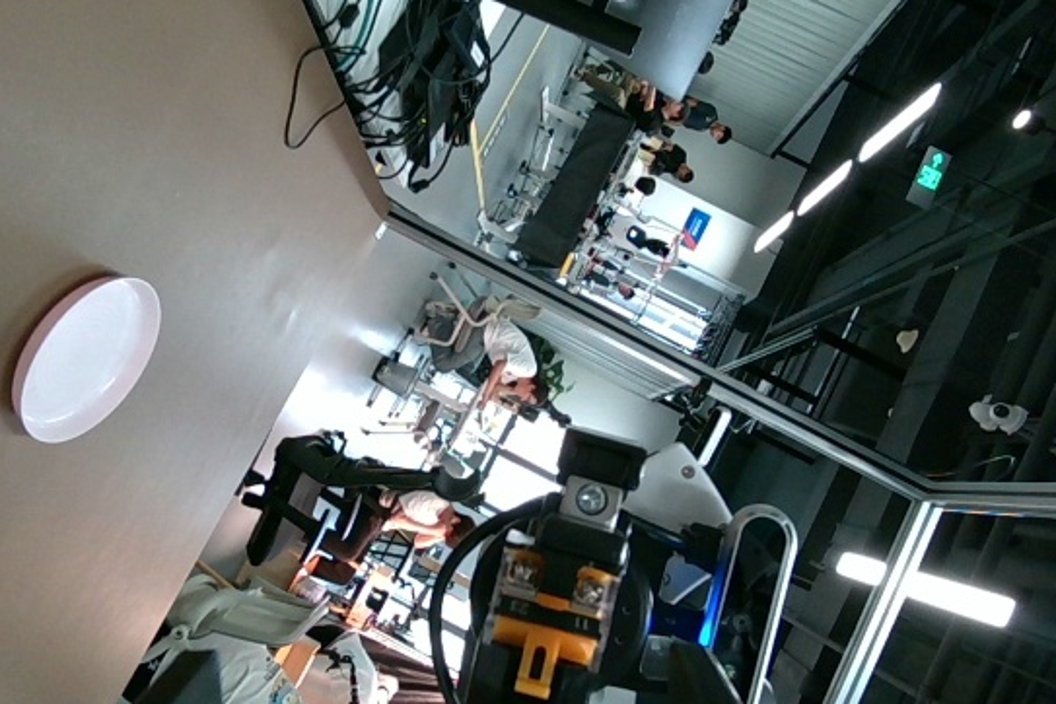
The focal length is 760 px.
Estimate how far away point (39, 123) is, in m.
0.571
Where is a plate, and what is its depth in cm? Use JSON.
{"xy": [84, 358], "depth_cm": 75.2}
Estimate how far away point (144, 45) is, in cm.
63.5
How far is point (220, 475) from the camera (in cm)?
132.7
